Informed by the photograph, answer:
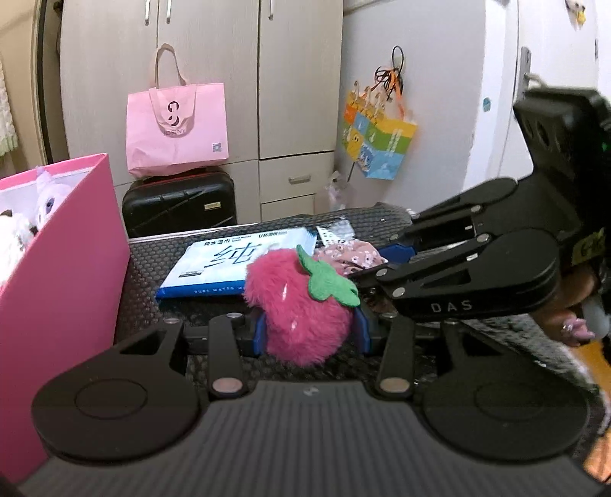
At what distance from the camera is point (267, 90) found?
93.6 centimetres

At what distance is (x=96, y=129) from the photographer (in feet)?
2.291

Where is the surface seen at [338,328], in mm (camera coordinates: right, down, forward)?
(13, 40, 118)

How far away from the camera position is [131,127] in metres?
0.687

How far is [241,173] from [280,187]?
184mm

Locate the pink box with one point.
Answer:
(57, 260)

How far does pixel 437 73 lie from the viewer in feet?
2.063

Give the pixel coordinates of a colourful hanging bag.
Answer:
(376,142)

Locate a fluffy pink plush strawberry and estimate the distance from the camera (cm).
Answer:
(294, 306), 11.7 cm

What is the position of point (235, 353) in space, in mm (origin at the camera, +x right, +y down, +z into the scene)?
(-21, 34, 76)

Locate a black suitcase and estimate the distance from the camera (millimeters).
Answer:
(180, 203), 758 millimeters

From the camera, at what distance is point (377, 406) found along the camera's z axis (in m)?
0.051

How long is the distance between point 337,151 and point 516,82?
31.51 inches

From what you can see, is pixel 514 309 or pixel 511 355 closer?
pixel 511 355

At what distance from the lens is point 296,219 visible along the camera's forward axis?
33.6 centimetres

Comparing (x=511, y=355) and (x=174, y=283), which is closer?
(x=511, y=355)

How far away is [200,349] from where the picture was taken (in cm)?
8.9

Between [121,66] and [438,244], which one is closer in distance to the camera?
[438,244]

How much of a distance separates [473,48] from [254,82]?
724 mm

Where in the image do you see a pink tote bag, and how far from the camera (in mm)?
(178,126), 744 mm

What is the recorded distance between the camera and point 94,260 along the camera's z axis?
0.163 meters

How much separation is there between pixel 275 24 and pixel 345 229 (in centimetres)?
90.9
